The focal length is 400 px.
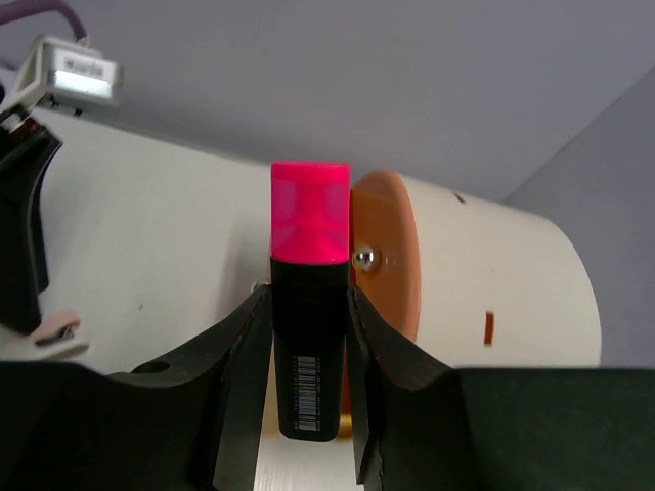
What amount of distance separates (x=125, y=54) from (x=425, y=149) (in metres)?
0.447

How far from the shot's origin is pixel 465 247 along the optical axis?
286mm

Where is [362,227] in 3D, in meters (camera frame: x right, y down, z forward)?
(0.030, -0.020, 0.342)

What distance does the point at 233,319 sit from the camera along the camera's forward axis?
0.359 ft

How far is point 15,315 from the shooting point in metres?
0.235

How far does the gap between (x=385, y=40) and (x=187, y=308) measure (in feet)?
1.324

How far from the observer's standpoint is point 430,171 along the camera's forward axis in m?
0.676

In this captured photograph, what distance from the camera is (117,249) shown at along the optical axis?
461mm

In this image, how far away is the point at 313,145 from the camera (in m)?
0.636

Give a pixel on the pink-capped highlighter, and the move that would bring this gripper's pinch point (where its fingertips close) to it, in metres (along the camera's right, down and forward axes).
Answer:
(310, 215), offset (0.001, -0.029, -0.016)

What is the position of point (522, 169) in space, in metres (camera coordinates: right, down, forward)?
(0.325, -0.138, 0.665)

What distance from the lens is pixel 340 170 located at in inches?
5.24

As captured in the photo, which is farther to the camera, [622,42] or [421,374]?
[622,42]

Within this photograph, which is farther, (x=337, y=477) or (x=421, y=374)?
(x=337, y=477)

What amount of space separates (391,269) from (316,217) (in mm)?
159

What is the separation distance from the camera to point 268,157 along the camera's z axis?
0.657 m

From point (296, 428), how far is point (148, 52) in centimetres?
53.8

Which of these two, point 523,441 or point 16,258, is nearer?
point 523,441
